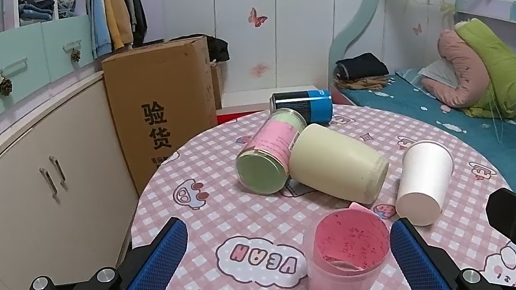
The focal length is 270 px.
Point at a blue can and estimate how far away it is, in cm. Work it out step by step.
Pixel: (313, 105)
Edges: (270, 107), (332, 107)
Span in pixels = 332 − 270 = 62 px
True span ≈ 11.5 cm
Distance = focal length × true span / span in pixels = 270 × 11.5 / 62 = 50.1 cm
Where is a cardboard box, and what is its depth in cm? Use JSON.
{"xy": [159, 91], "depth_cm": 97.9}
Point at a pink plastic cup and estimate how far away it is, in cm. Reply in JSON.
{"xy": [347, 247], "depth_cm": 21.3}
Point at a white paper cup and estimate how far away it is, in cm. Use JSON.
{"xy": [428, 161], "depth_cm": 27.8}
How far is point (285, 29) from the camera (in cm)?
162.7
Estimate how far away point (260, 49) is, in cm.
166.2
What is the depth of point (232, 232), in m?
0.28
